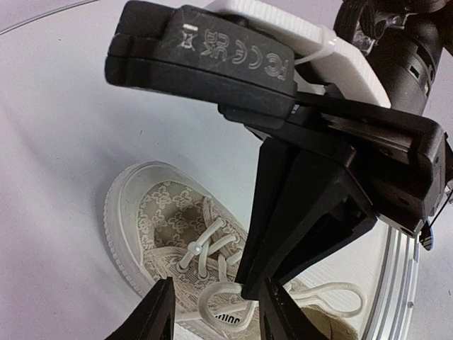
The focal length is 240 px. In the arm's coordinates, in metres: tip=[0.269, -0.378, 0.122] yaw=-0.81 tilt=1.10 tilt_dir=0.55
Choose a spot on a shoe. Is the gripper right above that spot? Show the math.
Shoe: pixel (168, 229)
Spot straight below the gripper: (184, 296)
Error right in the picture ≈ -0.013 m
Error up in the picture ≈ 0.052 m
Picture right, in the arm's axes = (cos(yaw), sin(yaw)) = (cos(-0.81), sin(-0.81)) = (0.689, -0.724)
Picture up, in the arm's axes = (-sin(yaw), cos(yaw)) = (0.724, 0.689)
Move = error right × picture right + error up × picture up = -0.013 × (0.689, -0.724) + 0.052 × (0.724, 0.689) = (0.029, 0.045) m
New position = tip + move = (0.269, -0.378) + (0.029, 0.045) = (0.298, -0.333) m
Distance to move = √(0.029² + 0.045²) = 0.054 m
Lined up (within 0.02 m)? 0.054 ≥ 0.02, so no
